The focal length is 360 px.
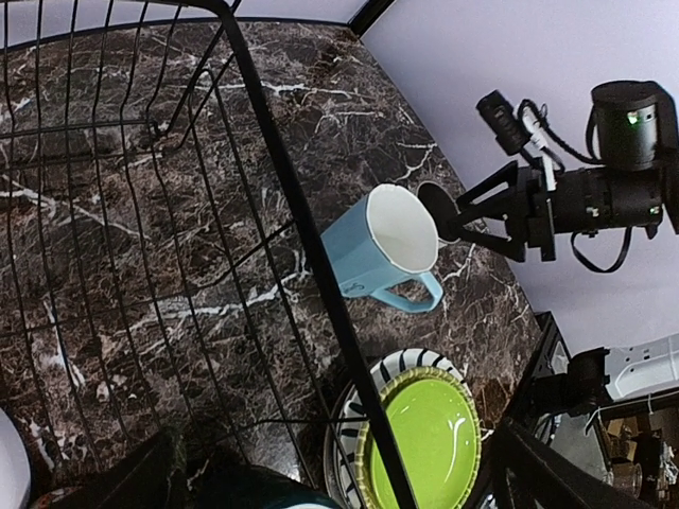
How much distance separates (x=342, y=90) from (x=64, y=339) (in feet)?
1.598

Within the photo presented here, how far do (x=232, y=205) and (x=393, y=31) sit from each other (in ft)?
1.842

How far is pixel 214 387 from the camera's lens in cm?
27.5

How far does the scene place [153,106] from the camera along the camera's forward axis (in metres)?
0.331

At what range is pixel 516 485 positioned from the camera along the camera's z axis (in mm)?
76

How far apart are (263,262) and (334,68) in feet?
1.206

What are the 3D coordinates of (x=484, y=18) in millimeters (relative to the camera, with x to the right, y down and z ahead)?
(277, -428, 520)

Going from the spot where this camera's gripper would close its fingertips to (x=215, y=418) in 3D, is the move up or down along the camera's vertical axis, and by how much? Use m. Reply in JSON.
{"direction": "down", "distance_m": 0.077}

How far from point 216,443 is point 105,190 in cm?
23.6

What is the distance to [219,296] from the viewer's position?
0.307 metres

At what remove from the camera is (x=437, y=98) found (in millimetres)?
653

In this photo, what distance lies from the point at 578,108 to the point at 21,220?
2.467ft

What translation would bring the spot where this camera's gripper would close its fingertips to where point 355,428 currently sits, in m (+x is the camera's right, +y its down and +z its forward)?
(0.020, 0.098, 0.202)

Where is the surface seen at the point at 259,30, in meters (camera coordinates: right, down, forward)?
(-0.108, -0.341, 0.471)

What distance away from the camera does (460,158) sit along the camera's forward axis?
675 millimetres

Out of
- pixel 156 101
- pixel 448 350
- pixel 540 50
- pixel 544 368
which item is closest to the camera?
pixel 156 101

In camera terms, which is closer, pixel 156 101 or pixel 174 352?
pixel 174 352

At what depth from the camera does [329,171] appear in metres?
0.438

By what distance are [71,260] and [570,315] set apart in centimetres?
80.3

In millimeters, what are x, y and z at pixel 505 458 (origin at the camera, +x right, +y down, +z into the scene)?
(48, 55, 81)

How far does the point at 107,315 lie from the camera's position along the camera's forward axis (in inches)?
9.70

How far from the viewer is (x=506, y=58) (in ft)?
1.736

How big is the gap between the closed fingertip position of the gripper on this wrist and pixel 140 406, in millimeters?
215

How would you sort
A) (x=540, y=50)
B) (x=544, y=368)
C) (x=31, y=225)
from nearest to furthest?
(x=31, y=225) < (x=540, y=50) < (x=544, y=368)

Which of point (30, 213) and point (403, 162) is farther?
point (403, 162)

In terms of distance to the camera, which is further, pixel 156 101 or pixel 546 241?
pixel 156 101

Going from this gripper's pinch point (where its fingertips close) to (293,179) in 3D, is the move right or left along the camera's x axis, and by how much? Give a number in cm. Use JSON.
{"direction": "left", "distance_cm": 2.3}
